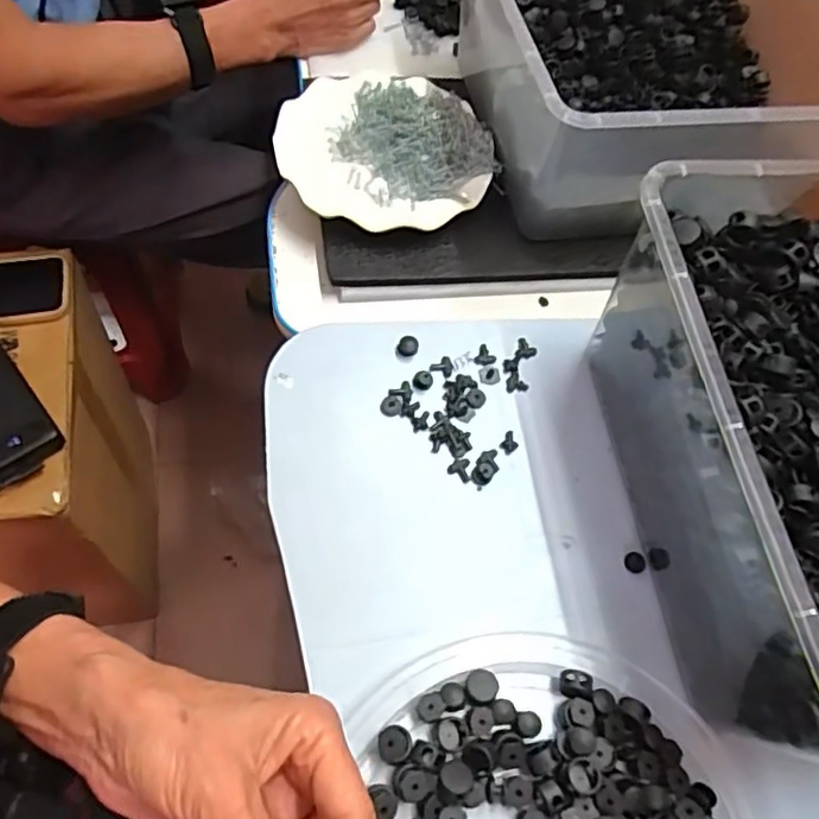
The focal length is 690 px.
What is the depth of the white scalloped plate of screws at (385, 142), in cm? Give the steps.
Endpoints: (274, 151), (494, 151)
True span ~ 18.9 cm
Apparent span = 494 - 274 = 220 px
Depth = focal length * true span / apparent span = 690 * 18.9 / 220 = 59.3 cm
